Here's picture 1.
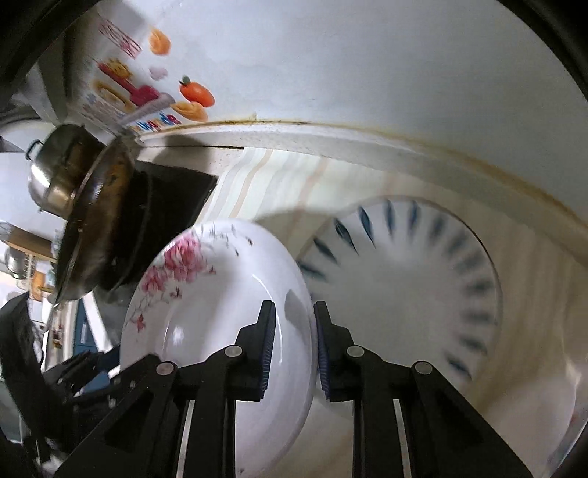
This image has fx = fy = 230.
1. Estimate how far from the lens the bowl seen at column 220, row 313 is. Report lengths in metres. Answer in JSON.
{"estimate_m": 0.167}
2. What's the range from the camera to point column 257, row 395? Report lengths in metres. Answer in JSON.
{"estimate_m": 0.061}
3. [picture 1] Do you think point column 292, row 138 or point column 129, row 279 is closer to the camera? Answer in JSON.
{"estimate": "point column 292, row 138"}
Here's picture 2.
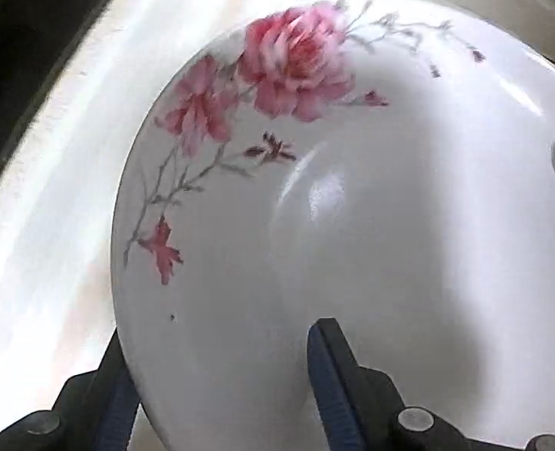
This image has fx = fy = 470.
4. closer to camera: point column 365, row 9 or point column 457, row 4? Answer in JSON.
{"estimate": "point column 365, row 9"}
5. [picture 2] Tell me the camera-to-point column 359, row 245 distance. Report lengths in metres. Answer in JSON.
{"estimate_m": 0.186}
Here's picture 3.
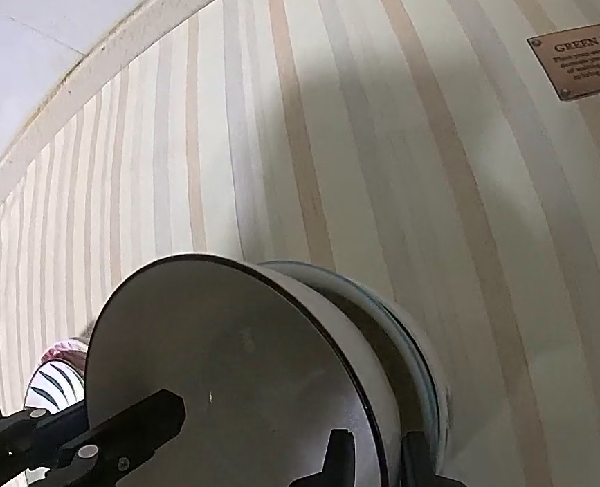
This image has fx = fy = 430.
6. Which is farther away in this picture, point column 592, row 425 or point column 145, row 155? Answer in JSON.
{"estimate": "point column 145, row 155"}
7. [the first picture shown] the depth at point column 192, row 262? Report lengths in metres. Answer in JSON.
{"estimate_m": 0.181}
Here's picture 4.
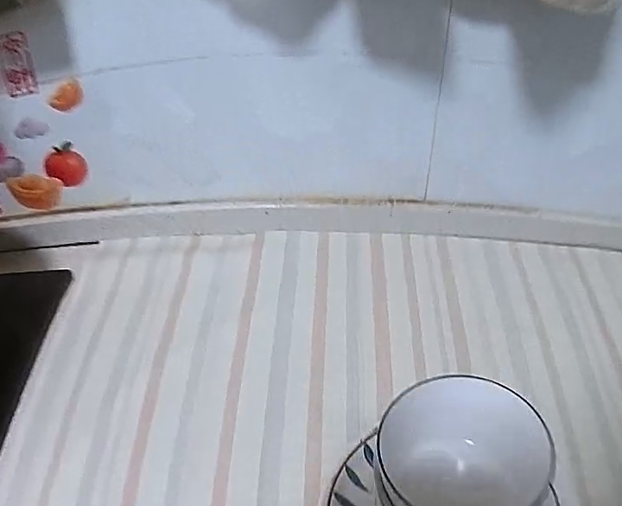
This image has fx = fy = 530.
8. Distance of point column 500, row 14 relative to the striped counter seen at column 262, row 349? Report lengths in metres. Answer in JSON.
{"estimate_m": 0.411}
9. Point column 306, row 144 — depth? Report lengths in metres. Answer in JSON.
{"estimate_m": 0.591}
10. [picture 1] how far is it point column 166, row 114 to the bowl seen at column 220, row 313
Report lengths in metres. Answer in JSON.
{"estimate_m": 0.379}
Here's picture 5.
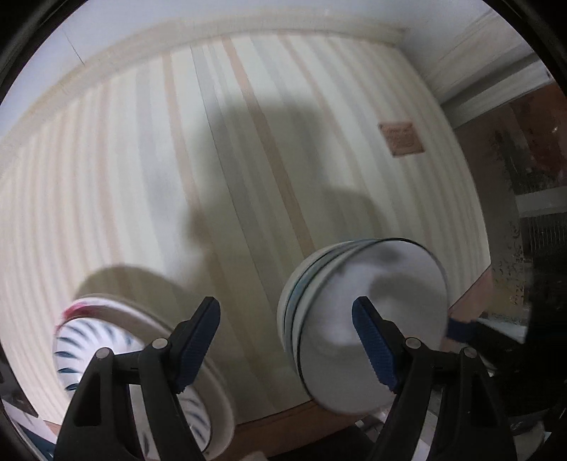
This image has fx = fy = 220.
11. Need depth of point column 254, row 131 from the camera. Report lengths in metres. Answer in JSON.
{"estimate_m": 0.191}
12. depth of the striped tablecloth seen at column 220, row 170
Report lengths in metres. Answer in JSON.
{"estimate_m": 0.183}
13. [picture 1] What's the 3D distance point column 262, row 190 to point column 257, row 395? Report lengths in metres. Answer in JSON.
{"estimate_m": 0.242}
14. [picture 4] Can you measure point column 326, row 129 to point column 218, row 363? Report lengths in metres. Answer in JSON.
{"estimate_m": 0.274}
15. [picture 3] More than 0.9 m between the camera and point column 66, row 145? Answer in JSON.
{"estimate": false}
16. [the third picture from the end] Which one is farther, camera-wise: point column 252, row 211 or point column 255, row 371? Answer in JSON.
{"estimate": "point column 252, row 211"}
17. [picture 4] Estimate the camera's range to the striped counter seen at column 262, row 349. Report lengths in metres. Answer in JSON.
{"estimate_m": 0.513}
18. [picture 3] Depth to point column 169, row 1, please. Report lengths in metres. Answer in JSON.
{"estimate_m": 0.334}
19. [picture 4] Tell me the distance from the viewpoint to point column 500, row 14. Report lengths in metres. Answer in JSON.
{"estimate_m": 0.473}
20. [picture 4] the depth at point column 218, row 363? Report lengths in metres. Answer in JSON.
{"estimate_m": 0.502}
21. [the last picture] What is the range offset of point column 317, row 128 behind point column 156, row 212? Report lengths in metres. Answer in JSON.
{"estimate_m": 0.036}
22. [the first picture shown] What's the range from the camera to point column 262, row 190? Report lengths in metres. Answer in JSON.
{"estimate_m": 0.270}
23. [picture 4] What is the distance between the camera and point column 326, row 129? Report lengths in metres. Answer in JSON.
{"estimate_m": 0.576}
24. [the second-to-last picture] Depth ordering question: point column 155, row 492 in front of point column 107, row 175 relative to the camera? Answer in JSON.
{"estimate": true}
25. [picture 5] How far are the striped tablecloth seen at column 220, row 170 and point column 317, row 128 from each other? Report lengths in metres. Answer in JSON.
{"estimate_m": 0.110}
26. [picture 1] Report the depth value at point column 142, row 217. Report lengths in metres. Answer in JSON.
{"estimate_m": 0.283}
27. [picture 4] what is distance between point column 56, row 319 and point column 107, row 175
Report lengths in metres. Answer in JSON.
{"estimate_m": 0.183}
